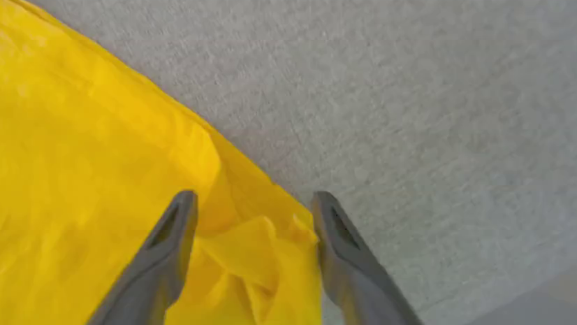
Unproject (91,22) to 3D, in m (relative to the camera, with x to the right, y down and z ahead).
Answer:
(-0.084, -0.060, 0.138)

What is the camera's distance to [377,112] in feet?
0.439

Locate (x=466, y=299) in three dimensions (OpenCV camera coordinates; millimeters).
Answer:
(66, 51, 134)

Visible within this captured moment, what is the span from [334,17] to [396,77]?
0.109 ft

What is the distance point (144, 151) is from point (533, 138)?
144 mm

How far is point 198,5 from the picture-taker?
0.446ft

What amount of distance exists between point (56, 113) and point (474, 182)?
6.47 inches

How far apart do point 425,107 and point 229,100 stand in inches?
2.93

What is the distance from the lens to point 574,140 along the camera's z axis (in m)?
0.132

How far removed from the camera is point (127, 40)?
0.454 feet

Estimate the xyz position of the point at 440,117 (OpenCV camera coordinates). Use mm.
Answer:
(56, -17, 133)

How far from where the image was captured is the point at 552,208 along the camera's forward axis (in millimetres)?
132

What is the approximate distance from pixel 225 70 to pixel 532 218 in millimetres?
127

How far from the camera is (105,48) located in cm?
13.9

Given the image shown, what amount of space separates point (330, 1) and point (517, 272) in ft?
0.403

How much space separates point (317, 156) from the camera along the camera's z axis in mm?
134

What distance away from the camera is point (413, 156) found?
0.134 m

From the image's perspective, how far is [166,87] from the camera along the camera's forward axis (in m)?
0.138
